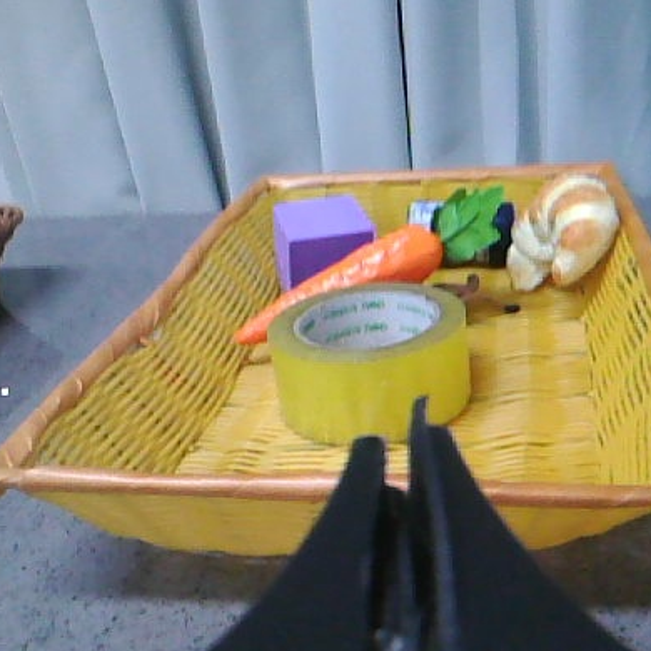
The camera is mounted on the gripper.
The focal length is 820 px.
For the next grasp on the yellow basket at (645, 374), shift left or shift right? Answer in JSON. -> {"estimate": "right"}
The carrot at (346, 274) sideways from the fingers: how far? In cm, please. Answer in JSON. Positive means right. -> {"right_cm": -3.3}
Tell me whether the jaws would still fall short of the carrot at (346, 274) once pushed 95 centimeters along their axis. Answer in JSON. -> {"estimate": false}
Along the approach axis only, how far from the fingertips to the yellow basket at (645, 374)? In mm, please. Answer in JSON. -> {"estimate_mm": 253}
